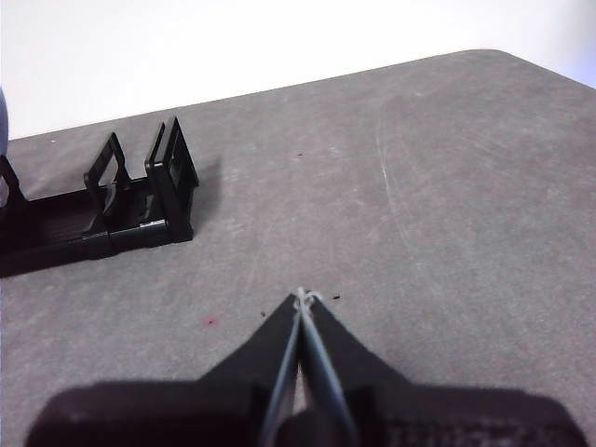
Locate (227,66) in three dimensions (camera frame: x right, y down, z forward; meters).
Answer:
(-0.131, -0.262, 0.709)

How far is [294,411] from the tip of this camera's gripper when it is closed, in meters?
0.114

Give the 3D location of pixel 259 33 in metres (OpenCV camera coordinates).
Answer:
(-0.075, -0.307, 0.686)

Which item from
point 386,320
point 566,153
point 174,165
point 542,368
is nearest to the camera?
point 542,368

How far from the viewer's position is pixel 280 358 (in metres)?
0.088

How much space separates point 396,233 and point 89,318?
0.247 m

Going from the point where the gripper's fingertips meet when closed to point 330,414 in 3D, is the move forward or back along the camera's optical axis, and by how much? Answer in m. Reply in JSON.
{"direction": "back", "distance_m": 0.048}

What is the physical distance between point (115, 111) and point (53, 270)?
0.434 metres

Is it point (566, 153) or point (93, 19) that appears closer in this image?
point (566, 153)

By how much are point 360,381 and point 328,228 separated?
0.287 metres

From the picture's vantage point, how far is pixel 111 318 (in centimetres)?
31.2

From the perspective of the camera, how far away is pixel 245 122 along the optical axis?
0.619 m

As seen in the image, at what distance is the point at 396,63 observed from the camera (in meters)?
0.739

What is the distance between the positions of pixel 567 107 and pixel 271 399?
0.548 meters

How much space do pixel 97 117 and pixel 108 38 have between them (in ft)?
0.445

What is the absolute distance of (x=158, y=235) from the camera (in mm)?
378

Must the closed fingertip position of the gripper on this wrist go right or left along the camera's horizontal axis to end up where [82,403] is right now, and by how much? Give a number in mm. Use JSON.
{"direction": "left", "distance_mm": 28}

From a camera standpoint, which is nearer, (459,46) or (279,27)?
(279,27)

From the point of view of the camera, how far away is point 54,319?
32.0 centimetres

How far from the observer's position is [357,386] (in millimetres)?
78

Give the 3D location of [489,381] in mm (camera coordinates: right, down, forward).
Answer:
(99, 86, 228)

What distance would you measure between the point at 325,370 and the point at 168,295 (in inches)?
10.33

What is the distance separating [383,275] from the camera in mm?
309

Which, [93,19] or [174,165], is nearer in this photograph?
[174,165]

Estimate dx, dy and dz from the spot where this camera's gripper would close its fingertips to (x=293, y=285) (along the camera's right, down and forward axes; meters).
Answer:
(-0.009, 0.021, 0.179)

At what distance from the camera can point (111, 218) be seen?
0.391 m

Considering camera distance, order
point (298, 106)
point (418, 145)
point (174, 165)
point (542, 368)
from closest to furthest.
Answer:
point (542, 368), point (174, 165), point (418, 145), point (298, 106)
